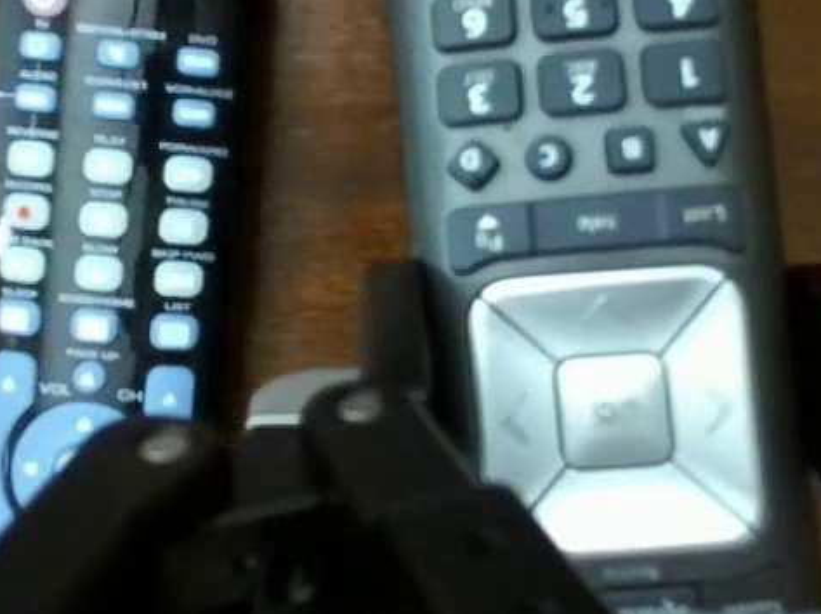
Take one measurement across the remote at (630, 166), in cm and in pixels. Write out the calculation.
Real size ~ 4.6 cm
Edges: (409, 190), (769, 152)
Size in pixels = sqrt((769 - 409)**2 + (190 - 152)**2) = 362 px
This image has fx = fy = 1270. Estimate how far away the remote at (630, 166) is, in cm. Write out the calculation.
Depth = focal length * real size / size in pixels = 1270 * 4.6 / 362 = 16.1 cm
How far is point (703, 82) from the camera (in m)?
0.160
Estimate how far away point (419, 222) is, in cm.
16.6
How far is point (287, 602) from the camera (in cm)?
11.9
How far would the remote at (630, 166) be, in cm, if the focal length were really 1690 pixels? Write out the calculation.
Depth = focal length * real size / size in pixels = 1690 * 4.6 / 362 = 21.5 cm
